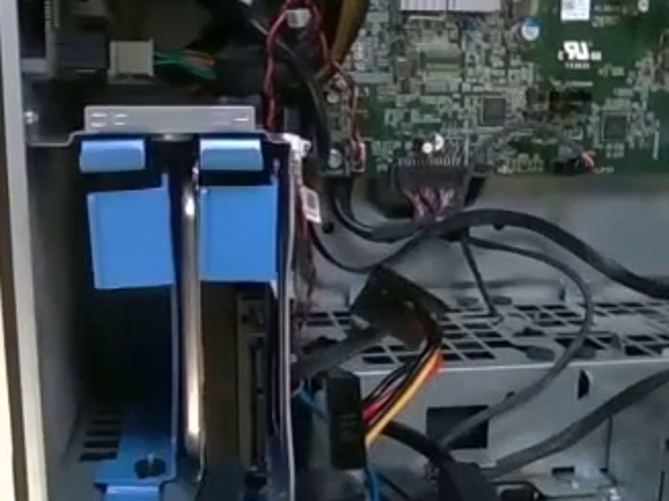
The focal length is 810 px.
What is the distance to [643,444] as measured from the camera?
290 mm

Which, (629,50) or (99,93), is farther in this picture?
(629,50)

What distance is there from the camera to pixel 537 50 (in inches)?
14.39

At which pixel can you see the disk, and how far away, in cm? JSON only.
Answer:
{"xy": [244, 385], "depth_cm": 23.2}

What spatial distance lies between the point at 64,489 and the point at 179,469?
0.118ft

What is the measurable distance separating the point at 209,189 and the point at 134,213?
2.1 cm

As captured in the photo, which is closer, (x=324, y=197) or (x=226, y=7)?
(x=226, y=7)

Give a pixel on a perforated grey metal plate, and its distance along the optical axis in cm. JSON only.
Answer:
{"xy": [610, 338], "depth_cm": 33.8}

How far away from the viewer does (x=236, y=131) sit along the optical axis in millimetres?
213

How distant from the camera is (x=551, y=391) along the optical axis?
308 mm

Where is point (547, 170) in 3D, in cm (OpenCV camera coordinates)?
(9.7, -3.7, 37.7)

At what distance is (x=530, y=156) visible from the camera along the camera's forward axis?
1.228 feet

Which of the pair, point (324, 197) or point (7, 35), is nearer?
point (7, 35)

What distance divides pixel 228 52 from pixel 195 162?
0.454 ft

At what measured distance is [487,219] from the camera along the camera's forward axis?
369 mm

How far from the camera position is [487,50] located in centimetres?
36.1

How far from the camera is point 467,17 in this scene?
0.36 meters

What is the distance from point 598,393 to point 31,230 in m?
0.21

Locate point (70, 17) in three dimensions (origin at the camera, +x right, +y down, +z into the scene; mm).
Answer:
(-76, -67, 226)

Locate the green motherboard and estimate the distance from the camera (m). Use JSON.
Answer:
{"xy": [528, 17], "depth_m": 0.357}
